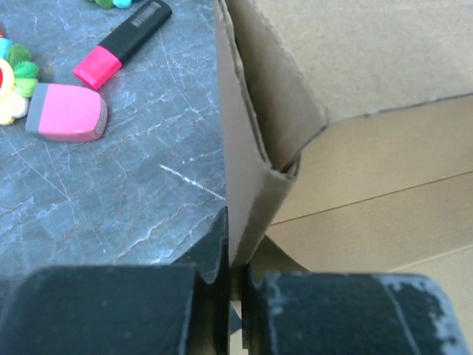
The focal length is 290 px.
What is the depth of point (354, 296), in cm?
3.2
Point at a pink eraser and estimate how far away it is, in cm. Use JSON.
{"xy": [66, 112], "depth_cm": 22.4}
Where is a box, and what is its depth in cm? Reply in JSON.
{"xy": [392, 62], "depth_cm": 7.5}
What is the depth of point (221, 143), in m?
0.248
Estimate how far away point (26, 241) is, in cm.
21.9
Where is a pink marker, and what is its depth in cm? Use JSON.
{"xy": [127, 38], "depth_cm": 25.1}
